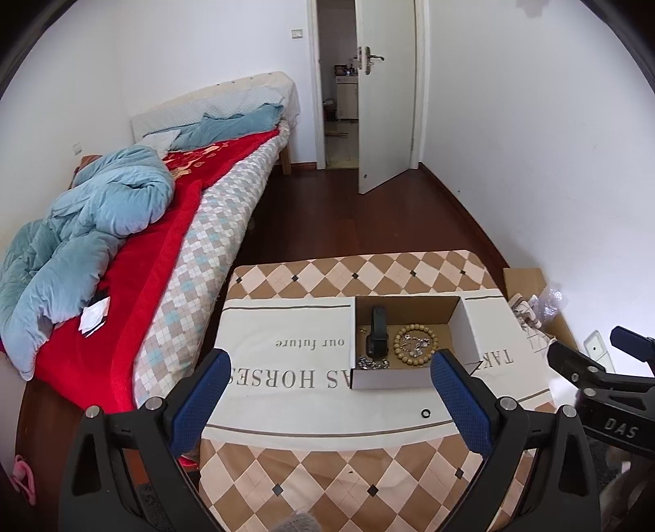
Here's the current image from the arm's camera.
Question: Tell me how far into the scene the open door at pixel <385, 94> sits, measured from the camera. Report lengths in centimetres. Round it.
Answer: 136

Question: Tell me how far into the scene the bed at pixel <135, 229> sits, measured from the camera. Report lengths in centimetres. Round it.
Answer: 56

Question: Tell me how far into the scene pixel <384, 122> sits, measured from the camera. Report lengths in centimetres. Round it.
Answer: 152

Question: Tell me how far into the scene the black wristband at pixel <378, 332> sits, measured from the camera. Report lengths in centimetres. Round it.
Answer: 35

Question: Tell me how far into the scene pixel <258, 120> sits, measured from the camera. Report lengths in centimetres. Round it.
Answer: 144

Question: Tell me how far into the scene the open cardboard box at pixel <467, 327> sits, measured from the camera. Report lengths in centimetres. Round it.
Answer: 33

